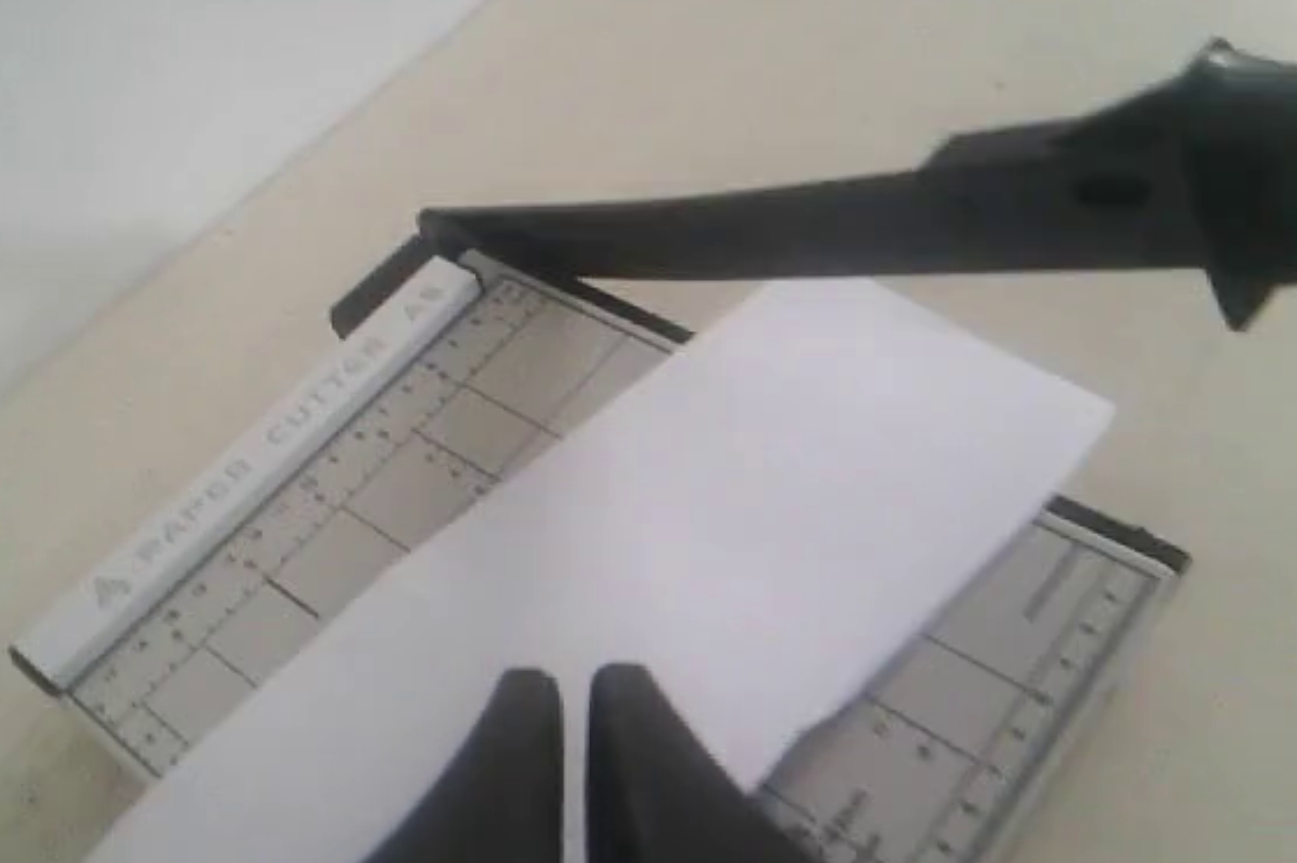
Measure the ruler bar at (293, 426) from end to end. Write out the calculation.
True size: about 16.5 cm
Endpoints: (32, 674), (460, 269)
Size in pixels = sqrt((460 - 32)^2 + (674 - 269)^2) = 589 px
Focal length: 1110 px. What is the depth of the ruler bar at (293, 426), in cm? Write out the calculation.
Distance from the camera = focal length * true size / size in pixels = 1110 * 16.5 / 589 = 31.1 cm
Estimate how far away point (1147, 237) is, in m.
0.192
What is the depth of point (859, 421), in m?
0.296
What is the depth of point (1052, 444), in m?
0.282
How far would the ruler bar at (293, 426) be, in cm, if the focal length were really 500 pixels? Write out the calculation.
Distance from the camera = focal length * true size / size in pixels = 500 * 16.5 / 589 = 14.0 cm
